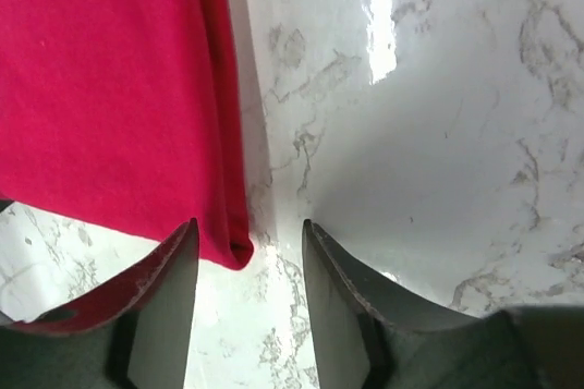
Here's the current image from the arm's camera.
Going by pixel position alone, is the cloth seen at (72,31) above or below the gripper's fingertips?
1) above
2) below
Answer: 1)
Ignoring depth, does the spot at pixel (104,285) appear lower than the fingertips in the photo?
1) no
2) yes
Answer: 2)
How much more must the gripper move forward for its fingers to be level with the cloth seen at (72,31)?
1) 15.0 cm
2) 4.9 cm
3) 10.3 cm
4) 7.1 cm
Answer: 4)
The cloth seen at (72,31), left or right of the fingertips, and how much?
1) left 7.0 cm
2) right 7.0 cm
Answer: 1)
